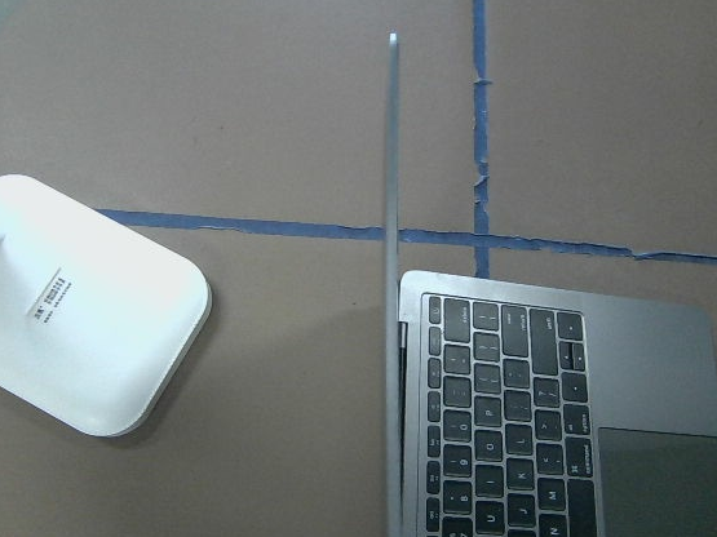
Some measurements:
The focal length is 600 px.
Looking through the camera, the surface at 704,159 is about forty-four centimetres away.
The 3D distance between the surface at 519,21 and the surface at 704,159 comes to seventeen centimetres.
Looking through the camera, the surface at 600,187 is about forty-three centimetres away.
